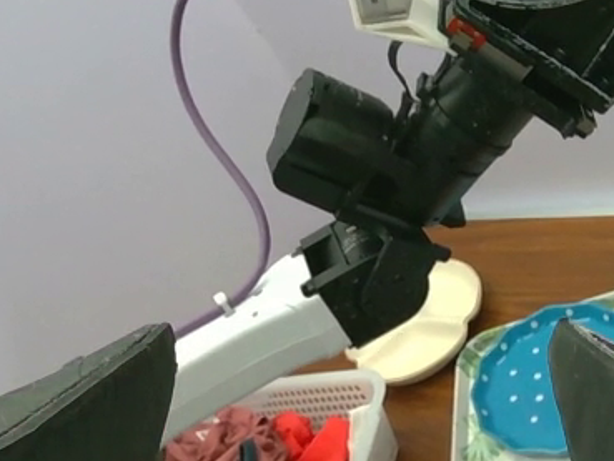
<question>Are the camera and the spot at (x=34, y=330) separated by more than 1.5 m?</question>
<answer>no</answer>
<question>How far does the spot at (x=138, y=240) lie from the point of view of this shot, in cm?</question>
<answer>92.1</answer>
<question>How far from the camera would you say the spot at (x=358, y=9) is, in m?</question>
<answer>0.326</answer>
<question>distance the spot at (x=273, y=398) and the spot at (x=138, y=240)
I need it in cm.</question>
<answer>28.6</answer>
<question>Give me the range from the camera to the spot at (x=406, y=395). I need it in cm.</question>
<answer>82.7</answer>
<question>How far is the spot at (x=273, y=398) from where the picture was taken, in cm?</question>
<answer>83.9</answer>
